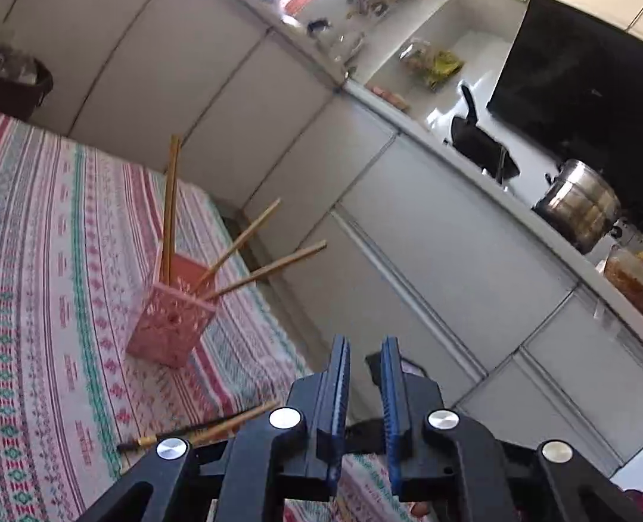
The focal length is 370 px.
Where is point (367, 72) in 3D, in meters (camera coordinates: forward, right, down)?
(1.597, 0.198, -0.909)

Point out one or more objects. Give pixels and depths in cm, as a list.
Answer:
- steel pot [579, 208]: 89.0 cm

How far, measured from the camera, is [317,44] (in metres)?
1.258

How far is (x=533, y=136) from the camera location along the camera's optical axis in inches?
49.76

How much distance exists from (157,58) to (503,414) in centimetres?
134.5

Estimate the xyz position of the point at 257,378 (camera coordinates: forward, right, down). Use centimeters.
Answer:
(43.8, -8.3, 14.5)

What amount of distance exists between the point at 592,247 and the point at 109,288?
1225 millimetres

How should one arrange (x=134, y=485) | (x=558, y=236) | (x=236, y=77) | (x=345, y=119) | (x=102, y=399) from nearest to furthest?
(x=134, y=485), (x=102, y=399), (x=558, y=236), (x=236, y=77), (x=345, y=119)

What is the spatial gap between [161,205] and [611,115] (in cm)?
143.6

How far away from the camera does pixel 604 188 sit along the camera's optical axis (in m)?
0.846

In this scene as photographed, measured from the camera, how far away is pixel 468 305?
2.824ft

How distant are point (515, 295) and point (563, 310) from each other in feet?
0.412

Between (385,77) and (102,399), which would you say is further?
(385,77)

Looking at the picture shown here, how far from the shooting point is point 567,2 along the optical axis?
0.910 metres

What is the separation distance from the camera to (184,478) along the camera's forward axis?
0.193 feet

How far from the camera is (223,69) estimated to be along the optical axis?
103.3 cm

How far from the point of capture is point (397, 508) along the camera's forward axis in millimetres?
383

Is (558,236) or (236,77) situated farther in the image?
(236,77)
